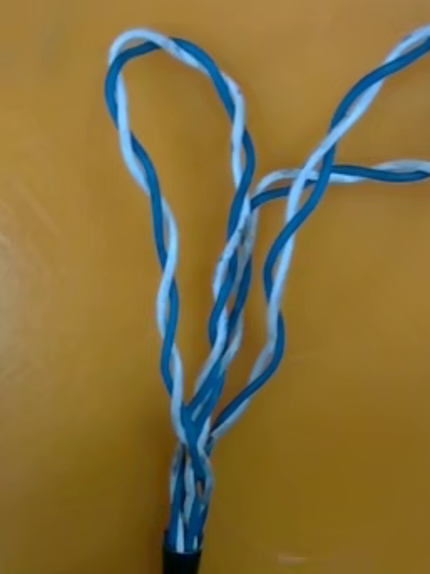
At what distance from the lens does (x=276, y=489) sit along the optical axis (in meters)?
0.090

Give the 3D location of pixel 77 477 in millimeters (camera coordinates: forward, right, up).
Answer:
(89, -19, -27)

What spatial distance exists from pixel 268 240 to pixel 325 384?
0.020m

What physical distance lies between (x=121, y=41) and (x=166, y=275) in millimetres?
28

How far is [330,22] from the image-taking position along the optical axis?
0.077m

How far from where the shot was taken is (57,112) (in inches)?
3.12

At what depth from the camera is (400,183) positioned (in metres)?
0.081

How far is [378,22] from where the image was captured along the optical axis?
0.254 feet

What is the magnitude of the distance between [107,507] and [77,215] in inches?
1.61

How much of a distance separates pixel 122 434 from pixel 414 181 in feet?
0.161

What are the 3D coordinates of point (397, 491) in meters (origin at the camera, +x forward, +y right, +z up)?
(0.090, 0.025, -0.028)

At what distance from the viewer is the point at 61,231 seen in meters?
0.082

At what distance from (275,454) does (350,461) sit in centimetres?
1.0

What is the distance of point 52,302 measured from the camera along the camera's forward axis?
0.084 meters

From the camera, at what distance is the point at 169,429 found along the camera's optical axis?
88 millimetres

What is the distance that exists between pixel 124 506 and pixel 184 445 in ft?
0.043

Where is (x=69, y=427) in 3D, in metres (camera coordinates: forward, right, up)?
(0.088, -0.020, -0.019)

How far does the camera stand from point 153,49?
3.05 inches
